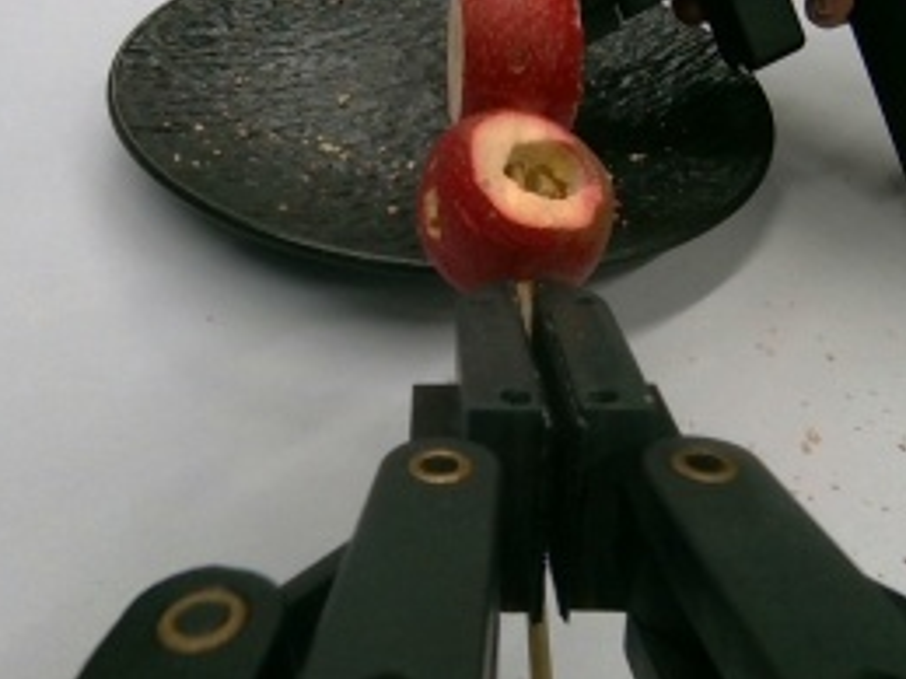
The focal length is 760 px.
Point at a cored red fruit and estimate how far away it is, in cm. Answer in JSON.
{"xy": [512, 222], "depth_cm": 10.6}
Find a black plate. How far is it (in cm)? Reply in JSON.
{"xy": [278, 78], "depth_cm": 25.5}
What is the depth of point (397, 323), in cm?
19.2
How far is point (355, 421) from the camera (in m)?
0.169
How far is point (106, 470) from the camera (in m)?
0.155
